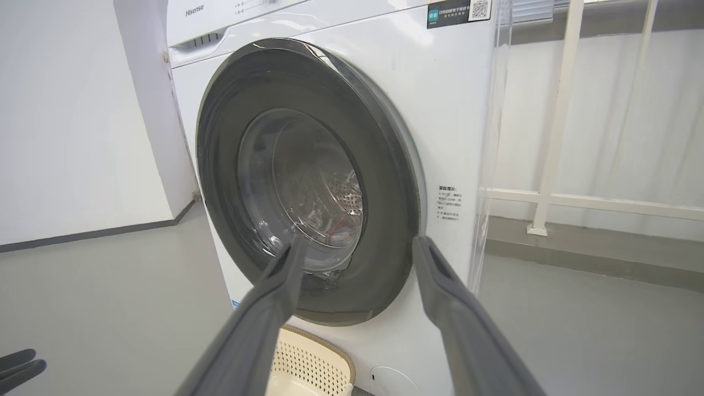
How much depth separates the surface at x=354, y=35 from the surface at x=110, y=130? Something like 93.0 cm.
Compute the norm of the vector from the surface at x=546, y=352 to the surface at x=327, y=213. Approximately 64.0 cm.
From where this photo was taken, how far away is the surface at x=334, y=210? Approximately 46.6 cm.
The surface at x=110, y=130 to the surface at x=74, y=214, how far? The distance is about 48.9 cm.
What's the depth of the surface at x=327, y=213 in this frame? Estimated at 47.9 cm.
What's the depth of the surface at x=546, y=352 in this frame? Maybe 63.2 cm.
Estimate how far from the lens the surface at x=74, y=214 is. Close to 131.9 cm.
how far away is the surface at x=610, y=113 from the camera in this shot 83.1 cm.
